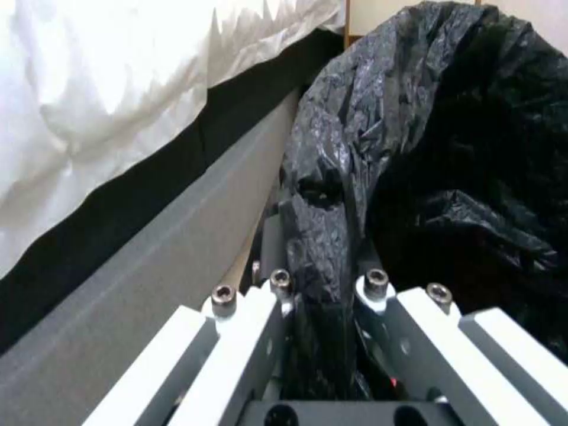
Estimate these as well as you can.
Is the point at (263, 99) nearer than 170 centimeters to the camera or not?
yes
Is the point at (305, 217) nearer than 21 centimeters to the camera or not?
yes
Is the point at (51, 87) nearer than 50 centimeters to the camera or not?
yes
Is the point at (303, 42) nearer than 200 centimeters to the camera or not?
yes
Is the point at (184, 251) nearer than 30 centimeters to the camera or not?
no
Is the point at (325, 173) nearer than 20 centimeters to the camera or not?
yes
